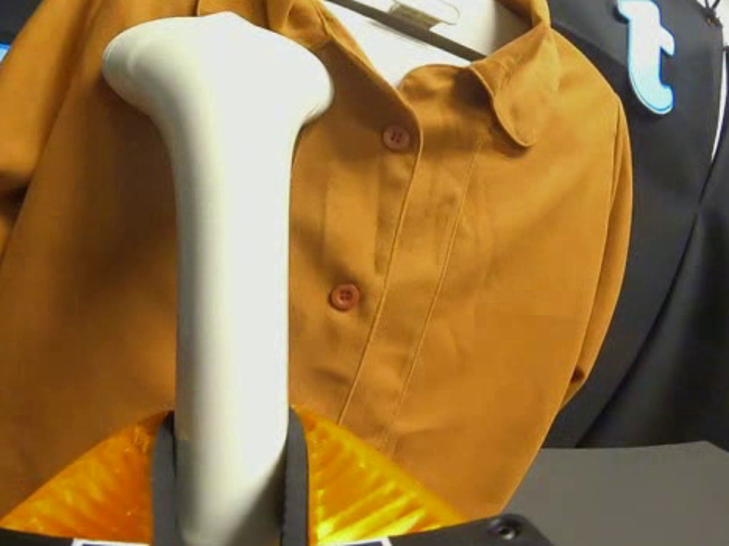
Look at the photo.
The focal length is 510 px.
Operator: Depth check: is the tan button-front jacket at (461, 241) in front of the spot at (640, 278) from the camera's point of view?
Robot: yes
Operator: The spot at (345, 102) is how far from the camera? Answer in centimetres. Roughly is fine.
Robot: 26 cm
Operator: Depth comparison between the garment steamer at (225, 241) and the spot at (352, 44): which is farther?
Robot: the spot at (352, 44)
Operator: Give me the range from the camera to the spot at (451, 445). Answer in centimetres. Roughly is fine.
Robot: 30 cm
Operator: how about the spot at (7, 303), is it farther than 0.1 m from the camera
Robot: yes
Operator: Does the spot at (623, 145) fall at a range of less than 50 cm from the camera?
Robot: yes
